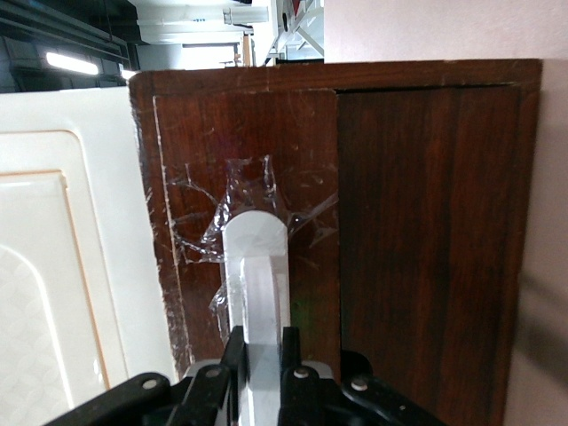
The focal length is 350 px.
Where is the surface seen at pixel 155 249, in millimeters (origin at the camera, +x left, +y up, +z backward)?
(68, -16, -177)

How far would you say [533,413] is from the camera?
21.2 centimetres

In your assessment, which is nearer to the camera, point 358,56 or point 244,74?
point 244,74

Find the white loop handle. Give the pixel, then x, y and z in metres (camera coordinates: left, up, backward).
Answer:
(256,265), at (0.014, -0.021, -0.153)

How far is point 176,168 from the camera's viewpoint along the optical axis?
0.530 feet

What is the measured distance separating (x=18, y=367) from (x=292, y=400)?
0.186m

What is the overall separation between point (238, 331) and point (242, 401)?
0.090ft

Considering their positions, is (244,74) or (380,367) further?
(380,367)

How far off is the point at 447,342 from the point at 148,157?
20.3 cm

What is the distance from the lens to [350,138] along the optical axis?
0.172 m

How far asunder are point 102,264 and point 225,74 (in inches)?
4.68

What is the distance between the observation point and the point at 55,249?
0.180m

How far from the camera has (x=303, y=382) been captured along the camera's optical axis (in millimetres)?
111

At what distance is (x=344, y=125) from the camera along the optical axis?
0.559 feet

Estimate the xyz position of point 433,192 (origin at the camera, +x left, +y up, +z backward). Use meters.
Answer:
(-0.079, 0.014, -0.185)

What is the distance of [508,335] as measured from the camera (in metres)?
0.219

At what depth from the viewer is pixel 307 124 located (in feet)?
0.511

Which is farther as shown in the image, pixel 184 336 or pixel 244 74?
pixel 184 336
